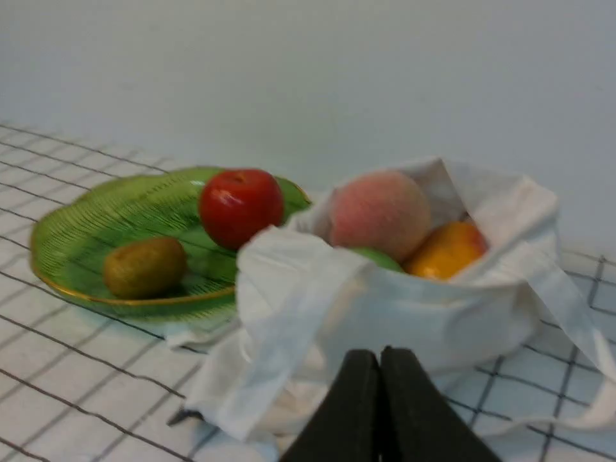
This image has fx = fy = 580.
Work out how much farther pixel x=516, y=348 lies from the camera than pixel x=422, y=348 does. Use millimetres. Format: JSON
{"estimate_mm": 85}
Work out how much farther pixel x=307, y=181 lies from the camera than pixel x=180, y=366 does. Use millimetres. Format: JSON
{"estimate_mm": 277}
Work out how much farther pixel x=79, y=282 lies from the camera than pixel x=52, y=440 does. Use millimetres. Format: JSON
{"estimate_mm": 123}
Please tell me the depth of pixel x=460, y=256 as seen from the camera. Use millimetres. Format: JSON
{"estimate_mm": 404}
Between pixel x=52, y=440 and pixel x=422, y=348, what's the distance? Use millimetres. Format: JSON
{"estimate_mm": 215}
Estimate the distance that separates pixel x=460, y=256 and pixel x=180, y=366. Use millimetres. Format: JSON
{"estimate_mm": 205}
